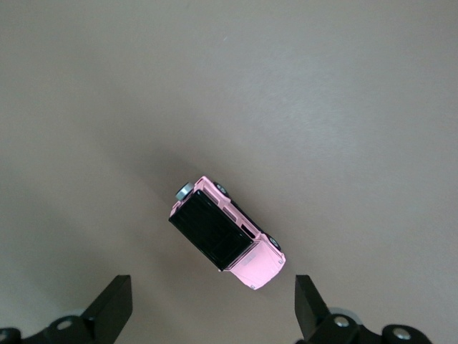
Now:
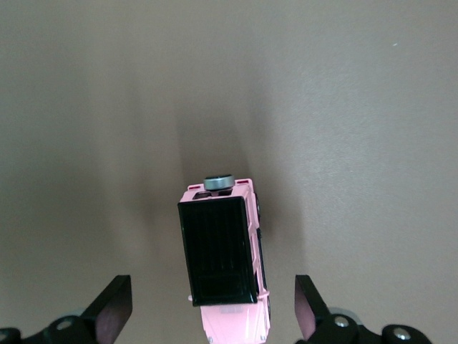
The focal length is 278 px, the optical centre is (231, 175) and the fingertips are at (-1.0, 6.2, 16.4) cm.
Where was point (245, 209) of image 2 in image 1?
[206, 194]
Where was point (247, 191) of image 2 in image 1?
[203, 184]
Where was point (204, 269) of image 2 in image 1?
[210, 245]
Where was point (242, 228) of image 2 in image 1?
[213, 206]
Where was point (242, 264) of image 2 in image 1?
[228, 226]
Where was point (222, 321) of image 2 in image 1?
[250, 270]
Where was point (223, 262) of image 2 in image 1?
[217, 233]
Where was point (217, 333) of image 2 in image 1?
[254, 280]
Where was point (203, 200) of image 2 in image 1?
[180, 207]
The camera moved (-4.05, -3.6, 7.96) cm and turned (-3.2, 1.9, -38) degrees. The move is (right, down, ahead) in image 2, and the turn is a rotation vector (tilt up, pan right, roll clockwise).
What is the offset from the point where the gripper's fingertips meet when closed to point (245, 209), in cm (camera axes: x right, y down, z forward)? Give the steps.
Same point in image 1: (206, 194)
Lens distortion: small
With the camera's turn undone = (206, 194) rotated by (3.2, -1.9, 38) degrees = (196, 157)
Shift in y = 157 - 209 = -52 px
Pixels from centre = 157 - 175 = -18 px
Depth = (focal length * move down - pixels from centre * move ahead) / shift = (278 * (-3.6) - (-18) * 7.96) / (-52) = (-1000.8 - (-143.28)) / (-52) = -857.52 / (-52) = 16.5 cm
Right of the camera = (x - centre x) * depth / focal length = (245 - 231) * 16.5 / 278 = 0.8 cm
Down from the camera = (y - centre y) * depth / focal length = (209 - 175) * 16.5 / 278 = 2.0 cm
Offset = (right, down, depth) - fingertips = (0.8, 2.0, 16.5) - (-1.0, 6.2, 16.4) = (1.8, -4.2, 0.1) cm
If I closed now, would that point be between the fingertips? no
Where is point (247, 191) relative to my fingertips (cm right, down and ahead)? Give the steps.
Same point in image 1: (203, 184)
Lens distortion: small
With the camera's turn undone = (203, 184) rotated by (3.2, -1.9, 38) degrees = (200, 147)
Shift in x = 200 - 247 = -47 px
Pixels from centre = 200 - 231 = -31 px
Depth = (focal length * move right - pixels from centre * move ahead) / shift = (278 * (-4.05) - (-31) * 7.96) / (-47) = (-1125.9 - (-246.76)) / (-47) = -879.14 / (-47) = 18.7 cm
Right of the camera = (x - centre x) * depth / focal length = (247 - 231) * 18.7 / 278 = 1.1 cm
Down from the camera = (y - centre y) * depth / focal length = (191 - 175) * 18.7 / 278 = 1.1 cm
Offset = (right, down, depth) - fingertips = (1.1, 1.1, 18.7) - (-1.0, 6.2, 16.4) = (2.1, -5.1, 2.3) cm
If I closed now, would that point be between the fingertips? no
